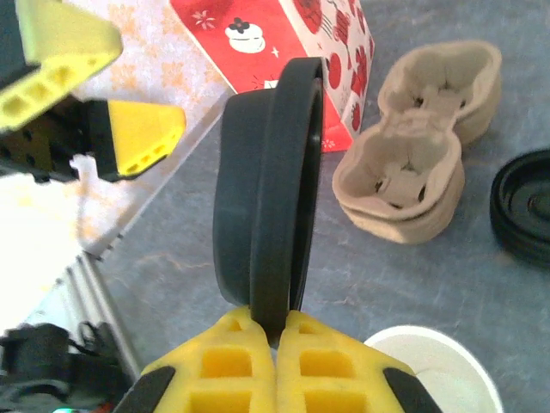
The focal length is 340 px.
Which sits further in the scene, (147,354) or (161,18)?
(161,18)

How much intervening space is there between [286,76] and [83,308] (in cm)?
65.2

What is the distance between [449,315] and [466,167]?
16.0cm

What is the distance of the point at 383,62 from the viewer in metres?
0.51

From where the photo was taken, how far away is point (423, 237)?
0.985 feet

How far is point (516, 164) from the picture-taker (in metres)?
0.27

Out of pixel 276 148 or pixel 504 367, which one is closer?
pixel 276 148

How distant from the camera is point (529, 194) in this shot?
0.27 meters

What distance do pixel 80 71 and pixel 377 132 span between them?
0.891 feet

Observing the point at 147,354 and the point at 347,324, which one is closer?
the point at 347,324

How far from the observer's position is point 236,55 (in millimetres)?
359

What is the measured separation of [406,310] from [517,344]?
0.292ft

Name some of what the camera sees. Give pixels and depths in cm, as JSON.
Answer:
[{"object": "round black lid", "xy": [271, 185], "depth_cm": 7.1}]

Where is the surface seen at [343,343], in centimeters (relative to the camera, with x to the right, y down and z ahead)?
(1.4, 3.0, 7.2)

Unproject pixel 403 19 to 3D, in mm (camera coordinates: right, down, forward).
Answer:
(202, -298, 539)

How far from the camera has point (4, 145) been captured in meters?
0.17

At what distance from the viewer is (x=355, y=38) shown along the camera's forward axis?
43.3 centimetres

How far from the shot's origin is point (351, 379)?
0.204 feet
